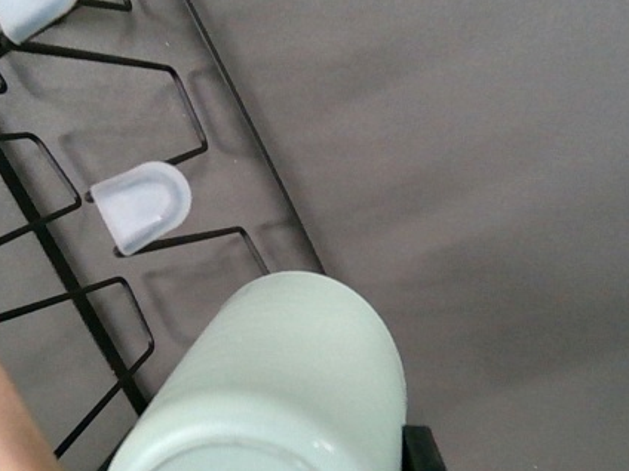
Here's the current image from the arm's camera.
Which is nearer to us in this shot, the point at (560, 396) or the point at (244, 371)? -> the point at (244, 371)
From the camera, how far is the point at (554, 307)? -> ~312 mm
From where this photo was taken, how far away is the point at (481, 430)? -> ~328 mm
